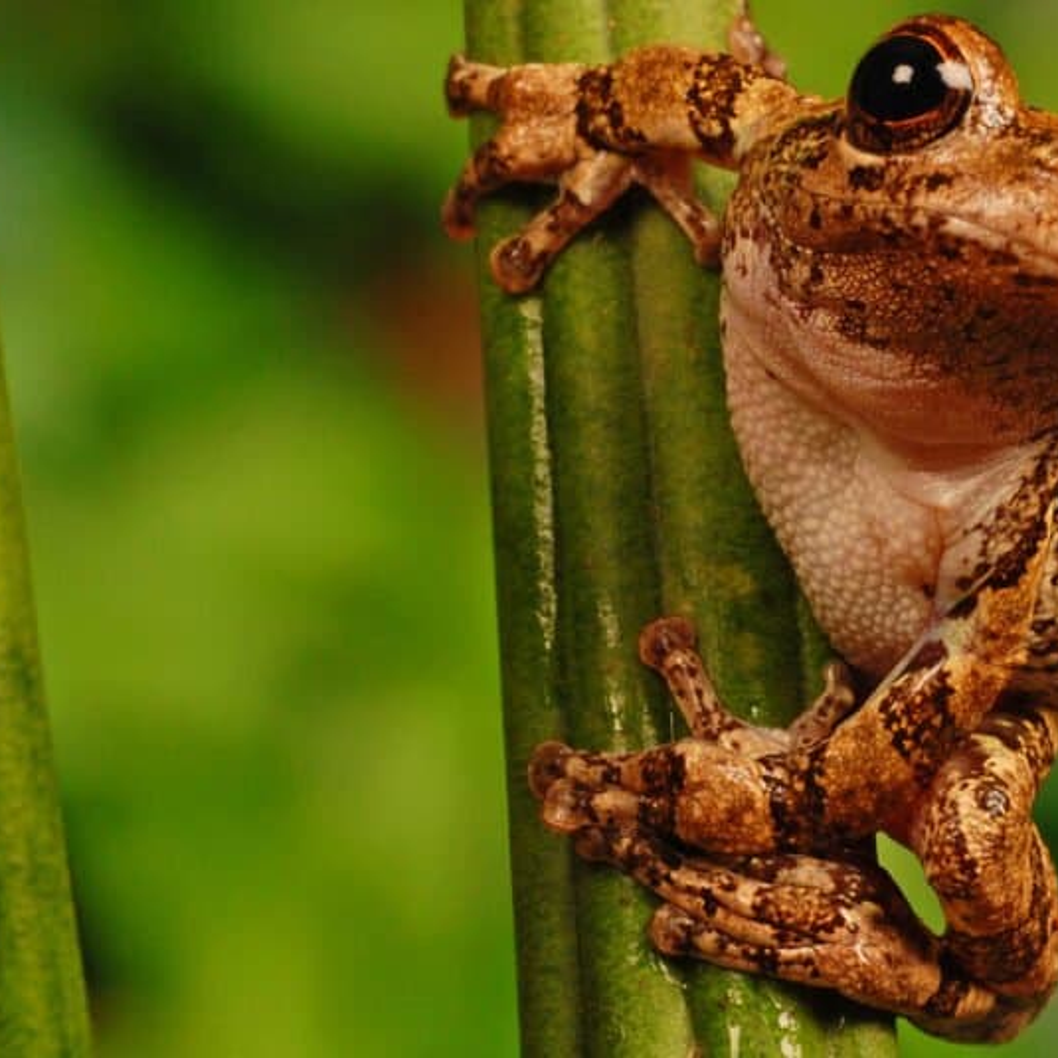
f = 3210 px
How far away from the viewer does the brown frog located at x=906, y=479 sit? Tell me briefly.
The brown frog located at x=906, y=479 sits about 13.3 centimetres away.
